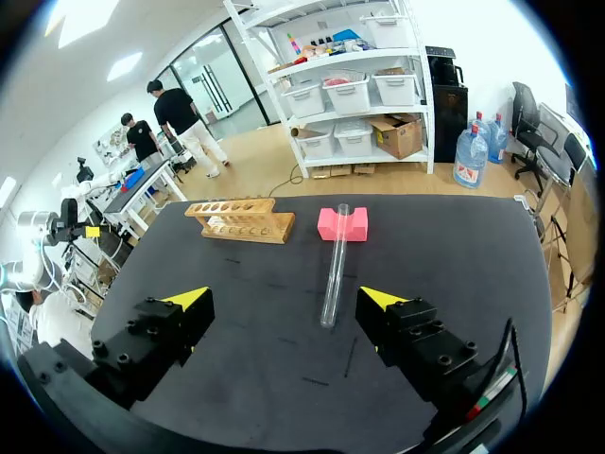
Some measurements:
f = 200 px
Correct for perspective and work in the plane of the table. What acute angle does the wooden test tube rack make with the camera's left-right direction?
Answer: 15 deg
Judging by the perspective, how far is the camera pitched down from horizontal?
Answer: 45 deg
